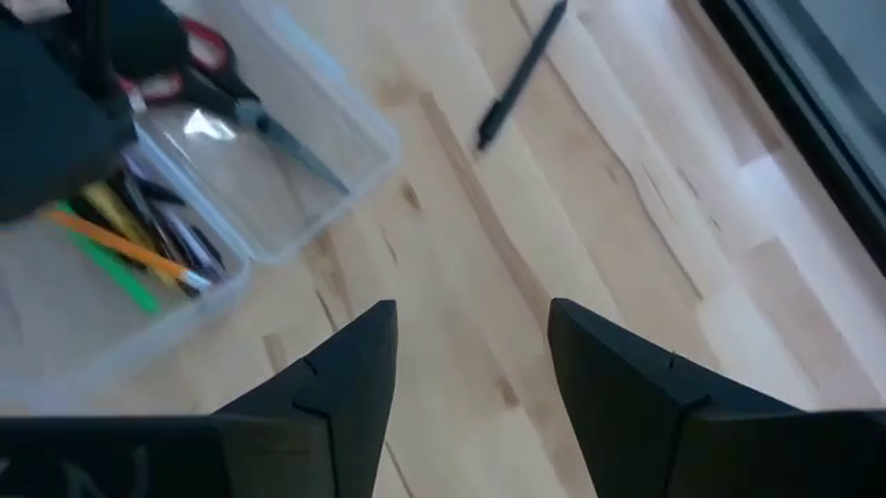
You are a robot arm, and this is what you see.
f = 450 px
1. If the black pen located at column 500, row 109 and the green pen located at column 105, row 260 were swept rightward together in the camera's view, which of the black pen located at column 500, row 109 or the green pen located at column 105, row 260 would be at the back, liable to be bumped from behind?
the green pen
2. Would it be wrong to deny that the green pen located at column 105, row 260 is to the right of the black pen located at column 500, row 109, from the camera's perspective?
no
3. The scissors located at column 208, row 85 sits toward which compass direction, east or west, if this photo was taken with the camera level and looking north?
west
